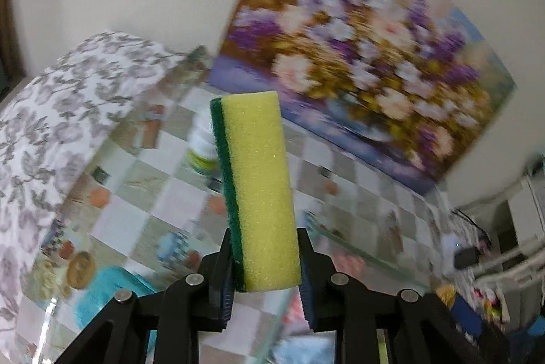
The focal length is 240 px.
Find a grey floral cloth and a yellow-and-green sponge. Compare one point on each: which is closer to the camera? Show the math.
Grey floral cloth: at (77, 97), depth ≈ 33.6 cm
Yellow-and-green sponge: at (248, 135), depth ≈ 10.3 cm
Depths: 10.3 < 33.6
Closer: yellow-and-green sponge
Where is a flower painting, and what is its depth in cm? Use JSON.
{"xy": [370, 60], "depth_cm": 36.2}
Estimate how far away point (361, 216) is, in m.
0.414
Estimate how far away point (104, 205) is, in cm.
27.2
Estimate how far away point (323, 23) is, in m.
0.339
